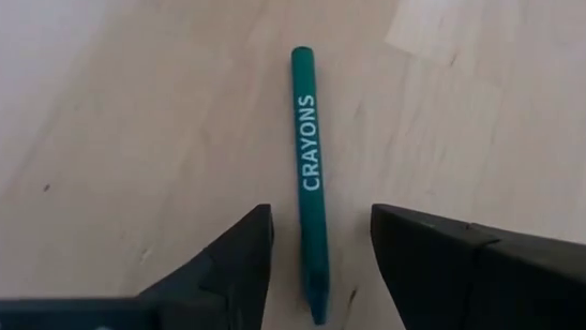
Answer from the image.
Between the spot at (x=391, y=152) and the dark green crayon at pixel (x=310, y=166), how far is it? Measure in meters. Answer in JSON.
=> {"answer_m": 0.028}
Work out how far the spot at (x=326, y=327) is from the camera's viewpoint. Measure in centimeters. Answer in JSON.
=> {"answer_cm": 10.2}
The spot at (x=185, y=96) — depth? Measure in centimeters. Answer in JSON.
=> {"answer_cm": 11.9}
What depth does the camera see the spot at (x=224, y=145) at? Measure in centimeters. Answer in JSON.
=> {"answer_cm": 11.5}
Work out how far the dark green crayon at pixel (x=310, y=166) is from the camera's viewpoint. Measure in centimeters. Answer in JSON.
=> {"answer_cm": 11.1}
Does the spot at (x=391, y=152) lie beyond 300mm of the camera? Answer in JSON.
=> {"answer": false}
